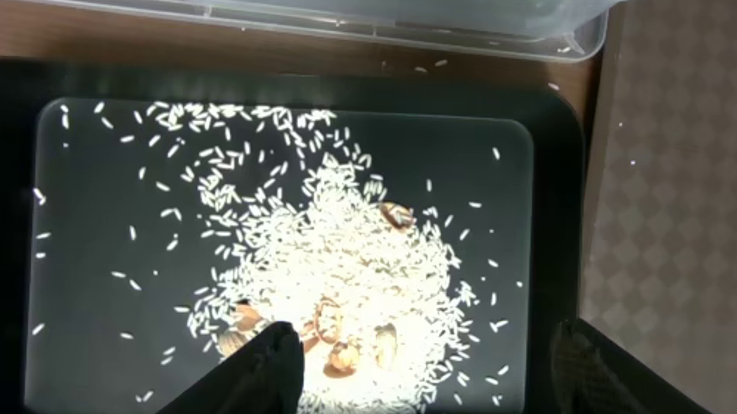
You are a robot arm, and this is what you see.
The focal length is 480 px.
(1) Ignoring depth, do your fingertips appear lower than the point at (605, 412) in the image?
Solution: no
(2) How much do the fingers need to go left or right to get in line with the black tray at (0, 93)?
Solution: left by 183 mm
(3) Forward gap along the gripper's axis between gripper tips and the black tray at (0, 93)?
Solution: approximately 129 mm
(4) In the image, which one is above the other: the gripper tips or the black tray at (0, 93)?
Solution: the black tray at (0, 93)
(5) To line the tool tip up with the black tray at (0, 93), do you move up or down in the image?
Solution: up
